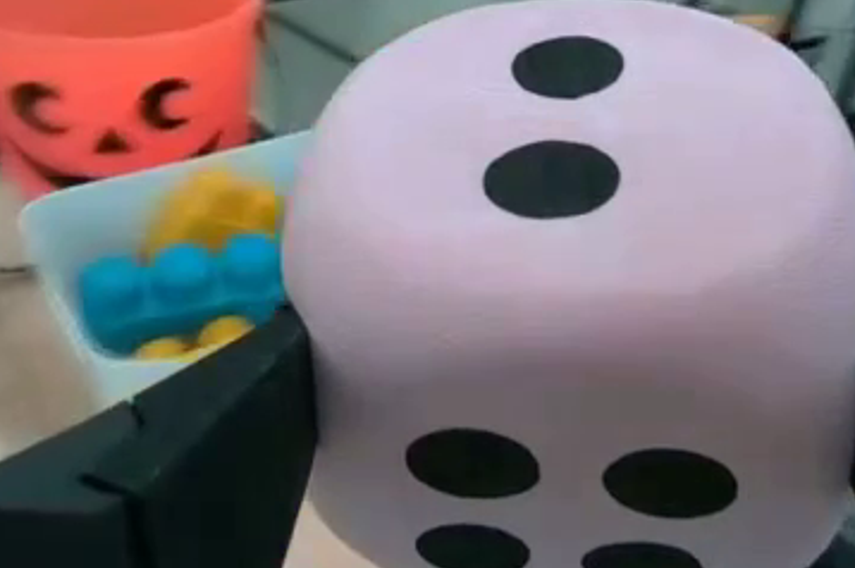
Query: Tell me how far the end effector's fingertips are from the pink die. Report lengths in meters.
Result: 0.027 m.
